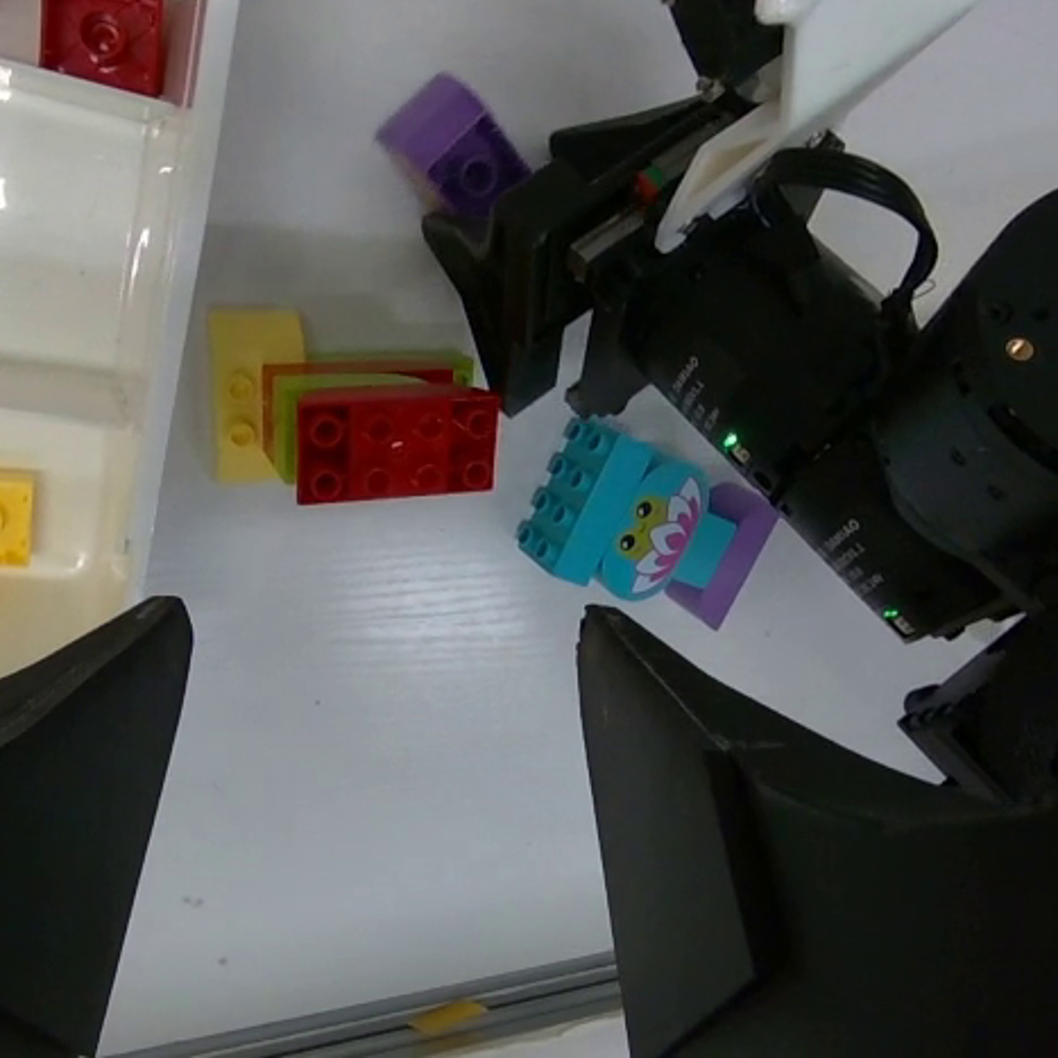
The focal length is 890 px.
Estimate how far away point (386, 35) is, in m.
0.300
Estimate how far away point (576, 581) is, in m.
0.365
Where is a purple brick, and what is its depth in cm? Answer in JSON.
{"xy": [445, 139], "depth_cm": 30.2}
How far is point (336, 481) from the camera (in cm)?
26.6
